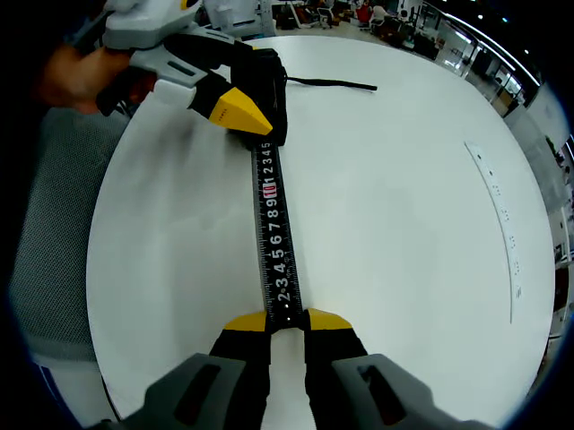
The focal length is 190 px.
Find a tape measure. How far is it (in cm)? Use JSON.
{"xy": [280, 281], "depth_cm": 11.2}
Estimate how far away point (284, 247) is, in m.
0.120
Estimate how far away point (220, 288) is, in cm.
13.3
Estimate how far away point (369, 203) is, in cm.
15.2
